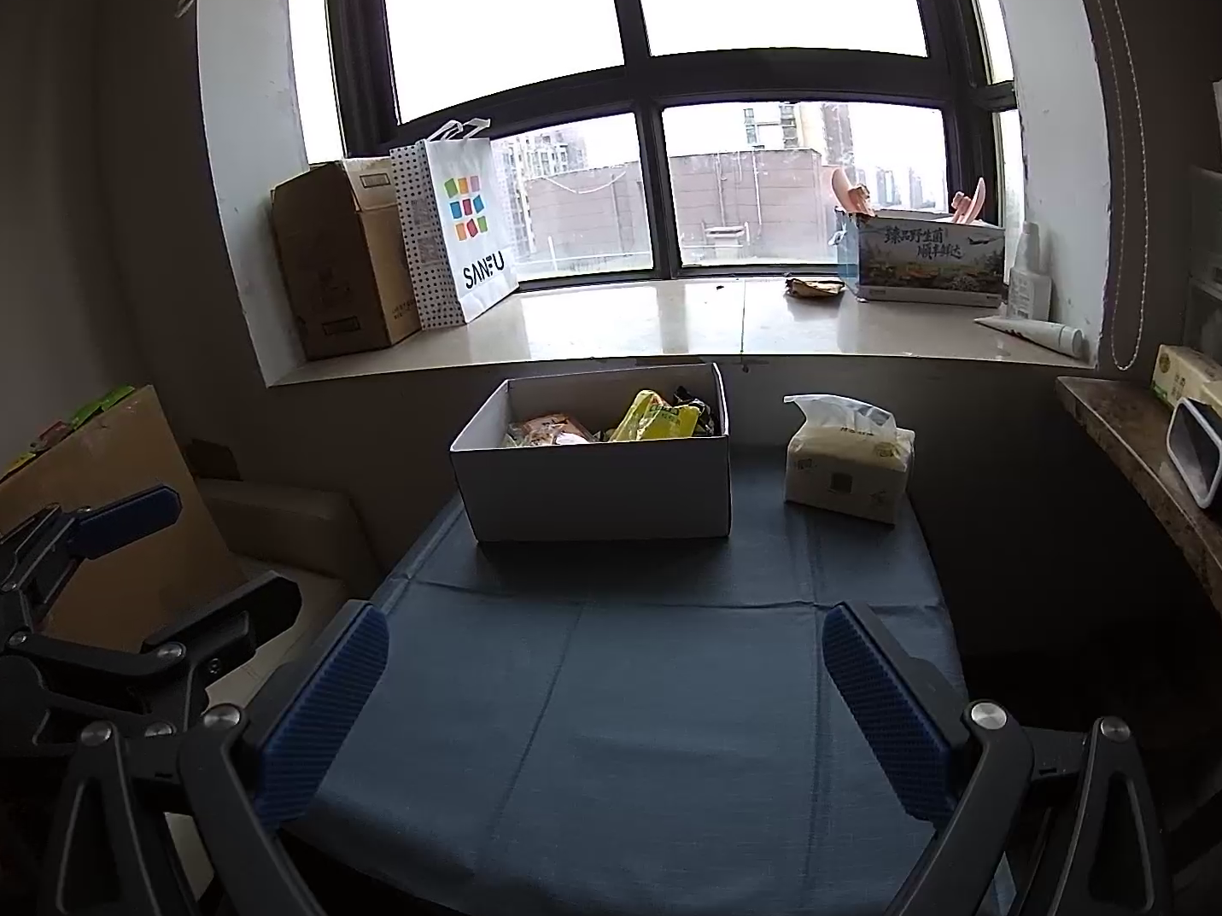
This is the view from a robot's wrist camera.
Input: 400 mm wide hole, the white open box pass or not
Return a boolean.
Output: True
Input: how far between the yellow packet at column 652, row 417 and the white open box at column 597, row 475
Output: Around 105 mm
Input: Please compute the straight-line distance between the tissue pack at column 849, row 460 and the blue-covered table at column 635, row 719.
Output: Around 336 mm
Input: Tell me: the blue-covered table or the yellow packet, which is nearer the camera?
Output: The blue-covered table
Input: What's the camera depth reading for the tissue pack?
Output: Around 506 mm
